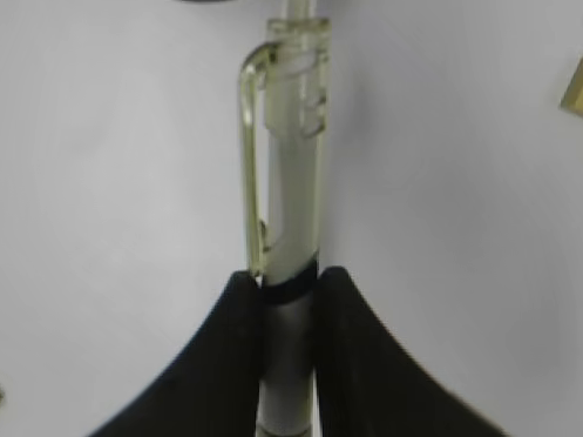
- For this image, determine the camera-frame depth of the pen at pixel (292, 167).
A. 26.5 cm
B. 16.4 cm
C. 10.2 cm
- C. 10.2 cm
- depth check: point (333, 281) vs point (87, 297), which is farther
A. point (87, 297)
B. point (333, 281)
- A. point (87, 297)
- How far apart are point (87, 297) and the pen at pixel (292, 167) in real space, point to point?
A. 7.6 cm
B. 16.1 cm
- B. 16.1 cm
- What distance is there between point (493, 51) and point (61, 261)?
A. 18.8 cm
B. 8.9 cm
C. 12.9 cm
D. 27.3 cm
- A. 18.8 cm
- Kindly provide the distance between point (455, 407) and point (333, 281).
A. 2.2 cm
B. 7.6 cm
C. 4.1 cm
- C. 4.1 cm
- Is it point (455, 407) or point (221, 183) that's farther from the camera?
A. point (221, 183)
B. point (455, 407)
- A. point (221, 183)
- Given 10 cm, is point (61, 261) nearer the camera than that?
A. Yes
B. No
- B. No
